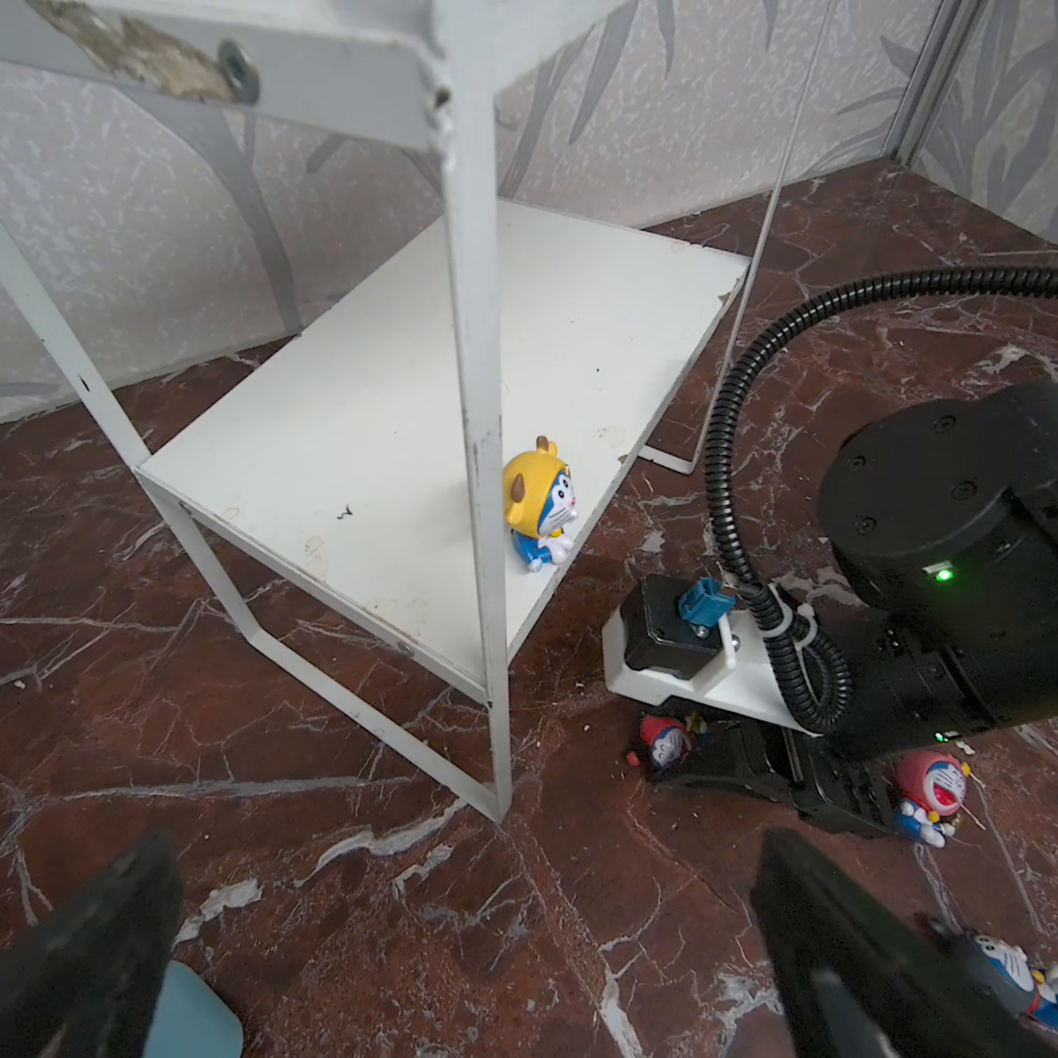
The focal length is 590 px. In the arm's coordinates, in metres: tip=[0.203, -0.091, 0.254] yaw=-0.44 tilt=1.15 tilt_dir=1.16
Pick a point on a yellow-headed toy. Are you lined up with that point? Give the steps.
Yellow-headed toy: pixel (539, 503)
Going straight down, the gripper lands at: (495, 987)
Offset right in the image ~ 0.024 m
Offset up in the image ~ 0.116 m
Image right, in the arm's axes = (cos(yaw), sin(yaw)) = (cos(-0.44), sin(-0.44)) = (0.905, -0.426)
Image up, in the arm's axes = (-sin(yaw), cos(yaw)) = (0.426, 0.905)
Move = offset right * image right + offset up * image up = 0.024 * (0.905, -0.426) + 0.116 * (0.426, 0.905) = (0.071, 0.095) m
New position = tip + move = (0.203, -0.091) + (0.071, 0.095) = (0.274, 0.004) m
Distance to move = sqrt(0.071**2 + 0.095**2) = 0.119 m
Lined up (within 0.02 m)? 0.119 >= 0.02, so no
